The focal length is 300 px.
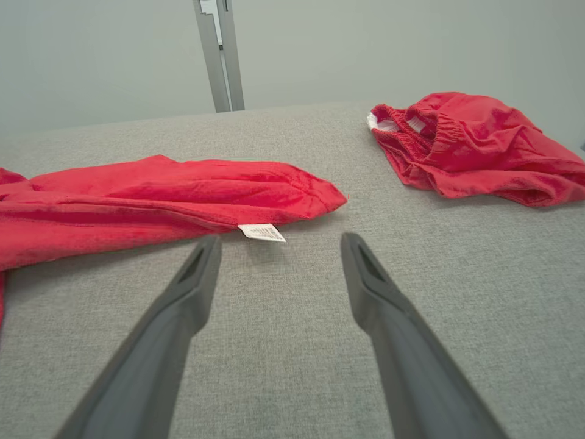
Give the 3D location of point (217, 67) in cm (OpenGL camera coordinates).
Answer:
(-17.6, 35.7, -69.2)

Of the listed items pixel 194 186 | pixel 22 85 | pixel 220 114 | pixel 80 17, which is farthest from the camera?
pixel 22 85

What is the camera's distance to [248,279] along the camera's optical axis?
207 millimetres

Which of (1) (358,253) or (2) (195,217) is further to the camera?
(2) (195,217)

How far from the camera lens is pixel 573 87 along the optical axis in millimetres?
809

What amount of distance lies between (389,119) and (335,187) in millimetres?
121

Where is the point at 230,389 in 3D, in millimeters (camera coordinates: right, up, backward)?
(-34, -94, -163)

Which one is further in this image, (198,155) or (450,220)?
(198,155)

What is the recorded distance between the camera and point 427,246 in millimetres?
230

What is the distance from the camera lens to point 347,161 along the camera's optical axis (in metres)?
0.313

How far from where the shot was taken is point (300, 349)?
17.7 cm

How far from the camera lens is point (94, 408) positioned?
1.99 inches

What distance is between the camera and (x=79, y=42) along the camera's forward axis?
615 mm

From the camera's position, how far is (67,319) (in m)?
0.186

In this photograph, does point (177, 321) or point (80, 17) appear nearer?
point (177, 321)

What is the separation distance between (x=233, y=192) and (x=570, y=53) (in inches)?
38.27

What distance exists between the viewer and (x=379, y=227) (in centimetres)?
24.3

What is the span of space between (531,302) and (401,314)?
0.178 meters

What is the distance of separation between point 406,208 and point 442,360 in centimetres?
20.7

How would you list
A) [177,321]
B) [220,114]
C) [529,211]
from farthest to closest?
[220,114] → [529,211] → [177,321]

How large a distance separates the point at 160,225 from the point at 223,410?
0.433 feet

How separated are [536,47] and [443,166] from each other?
746 millimetres

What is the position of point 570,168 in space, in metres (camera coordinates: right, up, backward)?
(0.231, 0.042, -0.259)
